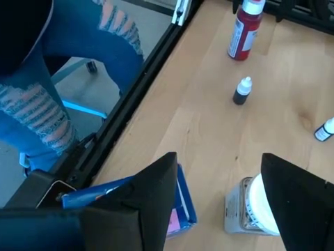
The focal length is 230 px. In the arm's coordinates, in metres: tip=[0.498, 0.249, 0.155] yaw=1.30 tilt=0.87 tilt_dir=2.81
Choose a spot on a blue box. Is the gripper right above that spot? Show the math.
Blue box: pixel (181, 201)
Where the gripper would land: (199, 213)
Error right in the image ≈ -0.019 m
Error up in the image ≈ -0.011 m (measured parallel to the ground, though from here the point appears above the landing spot)
Image right, in the arm's axes = (cos(yaw), sin(yaw)) = (cos(1.30), sin(1.30)) = (0.267, 0.964)
Image up, in the arm's axes = (-sin(yaw), cos(yaw)) = (-0.964, 0.267)
Move = error right × image right + error up × image up = -0.019 × (0.267, 0.964) + (-0.011) × (-0.964, 0.267) = (0.006, -0.021) m
New position = tip + move = (0.498, 0.249) + (0.006, -0.021) = (0.504, 0.228) m
Distance to move = √(0.006² + (-0.021)²) = 0.022 m
Lined up (within 0.02 m)? 0.022 ≥ 0.02, so no
